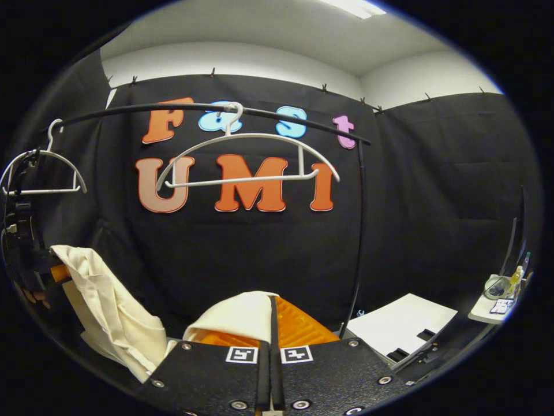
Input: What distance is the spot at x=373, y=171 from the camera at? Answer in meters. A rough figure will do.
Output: It's roughly 1.29 m from the lens.
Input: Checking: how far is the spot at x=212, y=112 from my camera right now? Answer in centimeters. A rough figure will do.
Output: Looks like 86 cm.
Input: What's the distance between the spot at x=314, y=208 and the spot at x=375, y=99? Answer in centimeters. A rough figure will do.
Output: It comes to 218 cm.
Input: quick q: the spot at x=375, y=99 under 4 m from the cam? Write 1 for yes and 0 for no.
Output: 1
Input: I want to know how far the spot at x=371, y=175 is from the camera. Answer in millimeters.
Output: 1276 mm from the camera.
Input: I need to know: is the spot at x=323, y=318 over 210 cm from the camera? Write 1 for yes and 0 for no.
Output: 0
